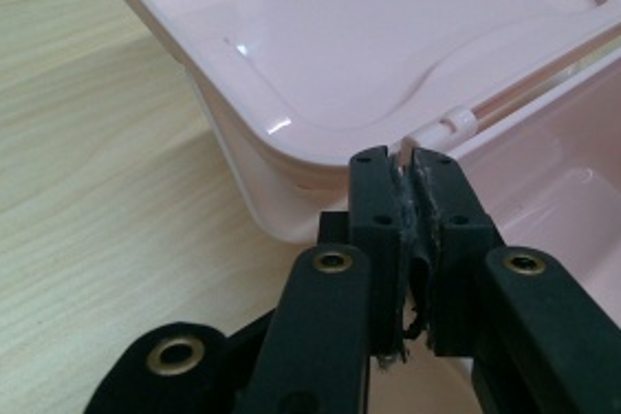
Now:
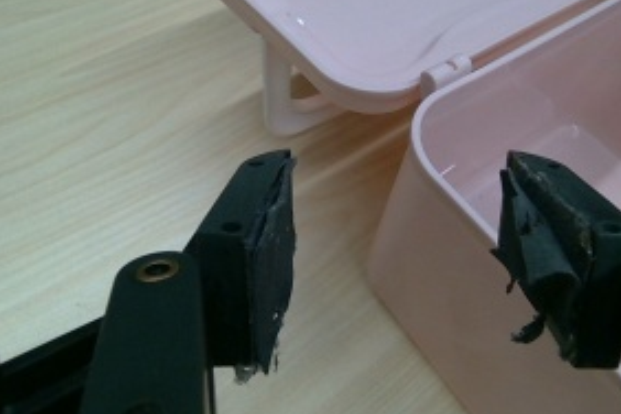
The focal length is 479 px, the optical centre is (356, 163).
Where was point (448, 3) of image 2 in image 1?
[439, 26]
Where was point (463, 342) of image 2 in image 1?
out of view
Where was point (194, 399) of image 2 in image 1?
on the gripper
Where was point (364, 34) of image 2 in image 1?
[328, 68]
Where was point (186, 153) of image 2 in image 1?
[106, 214]
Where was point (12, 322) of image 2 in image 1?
out of view
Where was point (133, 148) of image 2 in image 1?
[36, 209]
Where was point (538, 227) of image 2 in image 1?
on the gripper
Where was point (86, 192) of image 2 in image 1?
out of view
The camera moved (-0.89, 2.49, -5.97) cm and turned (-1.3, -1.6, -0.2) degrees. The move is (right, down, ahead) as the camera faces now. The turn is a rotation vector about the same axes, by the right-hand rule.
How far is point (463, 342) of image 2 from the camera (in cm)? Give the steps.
Same point in image 1: out of view, so can't triangulate
Estimated depth ≈ 19.9 cm
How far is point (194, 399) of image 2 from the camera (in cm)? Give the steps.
Same point in image 1: it moves with the camera, so can't triangulate
Estimated depth ≈ 4.9 cm
